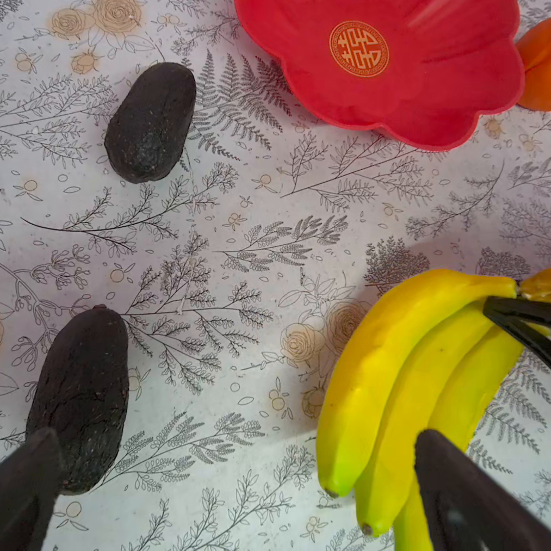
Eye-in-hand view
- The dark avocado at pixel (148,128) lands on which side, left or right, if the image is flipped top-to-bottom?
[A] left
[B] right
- A
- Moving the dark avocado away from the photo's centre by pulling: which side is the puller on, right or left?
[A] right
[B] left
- B
